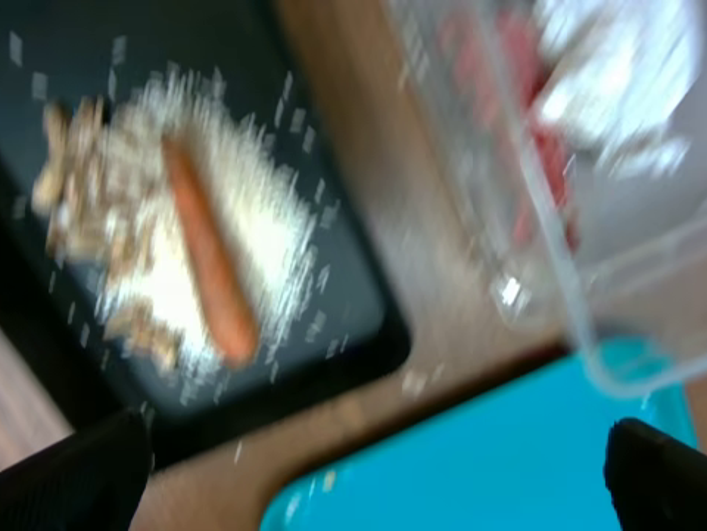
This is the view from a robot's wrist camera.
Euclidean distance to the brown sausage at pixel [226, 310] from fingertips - 18 cm
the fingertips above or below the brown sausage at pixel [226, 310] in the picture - below
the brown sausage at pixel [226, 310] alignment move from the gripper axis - left by 8 cm; down by 6 cm
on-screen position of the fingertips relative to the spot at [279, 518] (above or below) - above
